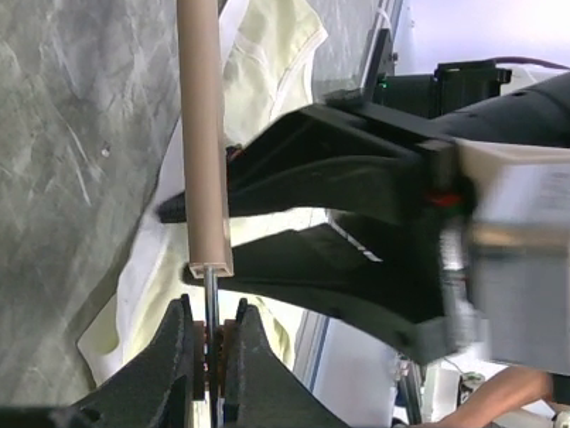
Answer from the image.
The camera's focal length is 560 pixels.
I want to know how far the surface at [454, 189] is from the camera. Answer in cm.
18.6
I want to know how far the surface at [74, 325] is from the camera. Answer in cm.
20.3
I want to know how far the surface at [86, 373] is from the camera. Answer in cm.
21.0
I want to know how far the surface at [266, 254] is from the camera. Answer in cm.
25.3
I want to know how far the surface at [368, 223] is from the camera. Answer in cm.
23.8
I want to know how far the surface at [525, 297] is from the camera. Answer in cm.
14.1
